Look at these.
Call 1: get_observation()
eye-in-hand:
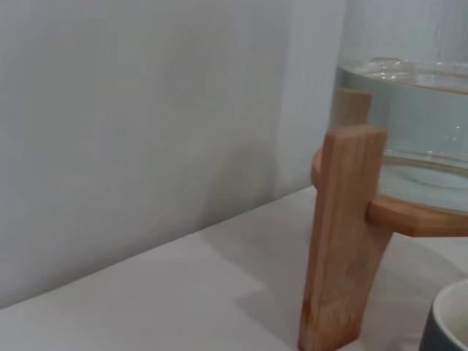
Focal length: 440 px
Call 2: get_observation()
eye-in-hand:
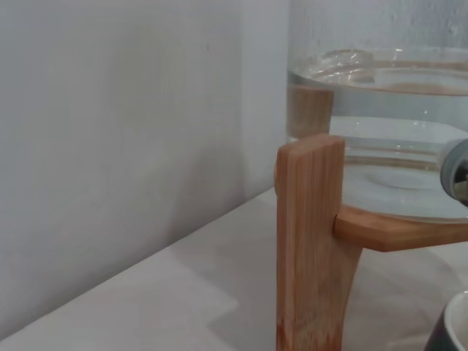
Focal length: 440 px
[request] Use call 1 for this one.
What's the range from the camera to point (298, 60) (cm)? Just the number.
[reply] 45.5
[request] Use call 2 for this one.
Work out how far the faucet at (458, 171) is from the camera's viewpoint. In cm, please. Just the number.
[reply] 20.3
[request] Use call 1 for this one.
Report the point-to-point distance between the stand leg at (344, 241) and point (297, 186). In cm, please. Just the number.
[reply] 27.9
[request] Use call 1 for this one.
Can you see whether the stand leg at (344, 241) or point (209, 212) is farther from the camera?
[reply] point (209, 212)
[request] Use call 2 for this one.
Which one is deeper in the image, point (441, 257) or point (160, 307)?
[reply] point (441, 257)
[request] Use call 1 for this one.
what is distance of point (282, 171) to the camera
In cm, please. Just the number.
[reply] 49.6
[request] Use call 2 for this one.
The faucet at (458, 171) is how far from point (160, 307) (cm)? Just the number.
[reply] 21.5
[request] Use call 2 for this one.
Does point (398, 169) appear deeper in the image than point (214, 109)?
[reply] No
